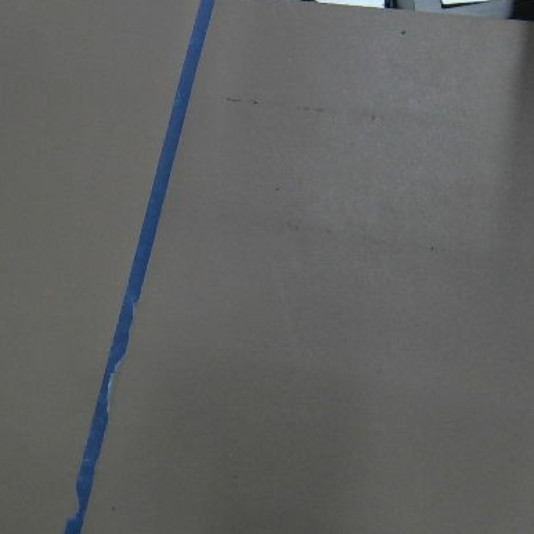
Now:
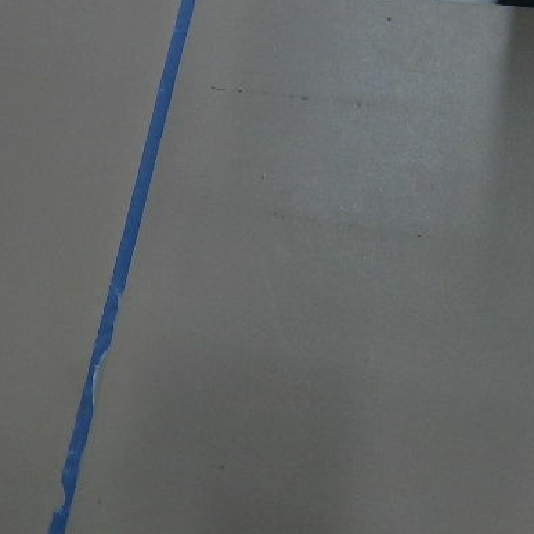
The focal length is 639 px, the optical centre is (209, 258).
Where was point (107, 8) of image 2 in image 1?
[123, 20]
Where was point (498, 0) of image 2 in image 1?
[510, 15]
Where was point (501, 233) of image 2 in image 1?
[514, 246]
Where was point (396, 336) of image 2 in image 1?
[409, 348]
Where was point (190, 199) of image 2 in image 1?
[204, 210]
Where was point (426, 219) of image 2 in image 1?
[440, 231]
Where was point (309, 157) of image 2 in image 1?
[323, 169]
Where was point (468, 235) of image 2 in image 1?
[481, 248]
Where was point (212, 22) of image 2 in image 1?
[227, 35]
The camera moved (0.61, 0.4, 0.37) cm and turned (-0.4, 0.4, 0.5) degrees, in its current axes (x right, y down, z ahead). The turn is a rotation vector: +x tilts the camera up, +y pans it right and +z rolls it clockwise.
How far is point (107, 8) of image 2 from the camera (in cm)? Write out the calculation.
In image 1: (123, 20)
Lens distortion: small
Corrected for the turn = (123, 20) rotated by (0.4, -0.4, -0.5) degrees = (116, 15)
Shift in x = 116 - 107 = 9 px, too small to triangulate
Depth ≈ 45.0 cm
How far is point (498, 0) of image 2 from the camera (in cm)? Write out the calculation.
In image 1: (510, 15)
Lens distortion: small
Corrected for the turn = (510, 15) rotated by (0.4, -0.4, -0.5) degrees = (503, 8)
Shift in y = 8 - 0 = 8 px, too small to triangulate
Depth ≈ 44.0 cm
